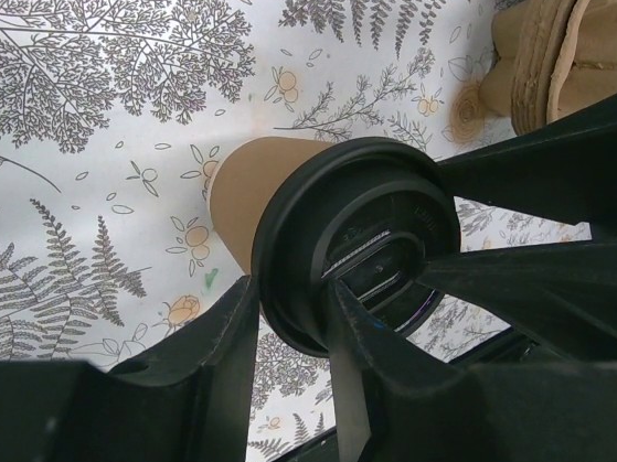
Q: gripper to the black lid @ [359, 215]: go left or go right? Answer in JSON.
A: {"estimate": "right"}
Q: Estimate how much forward motion is left before the fingertips draw level with the black lid @ [359, 215]. Report lengths in cm. Answer in JSON.
A: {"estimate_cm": 1.6}
